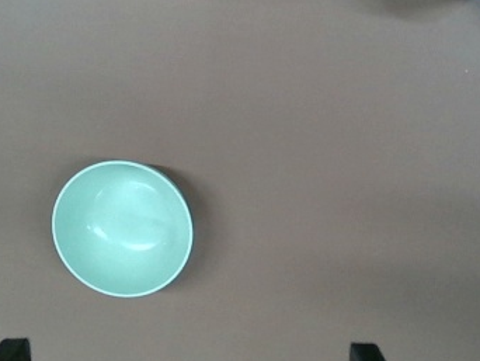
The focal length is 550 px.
Q: The green bowl at (122, 224) narrower than 7 centimetres? (yes/no)
A: No
Q: Picture the camera frozen in place: which way must the green bowl at (122, 224) move to reach the horizontal centre of the image?
A: Right
